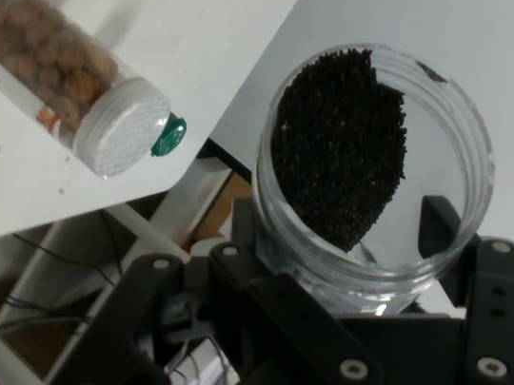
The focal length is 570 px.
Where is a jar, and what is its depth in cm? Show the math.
Position in the image: (67, 81)
Edge pixels: (37, 120), (101, 46)
Span in the image = √((101 − 37)² + (120 − 46)²) = 98 px
True span ≈ 6.0 cm
Depth = focal length × true span / span in the image = 570 × 6.0 / 98 = 34.9 cm
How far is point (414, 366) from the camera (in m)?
0.103
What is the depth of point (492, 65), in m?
0.803
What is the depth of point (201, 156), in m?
1.296
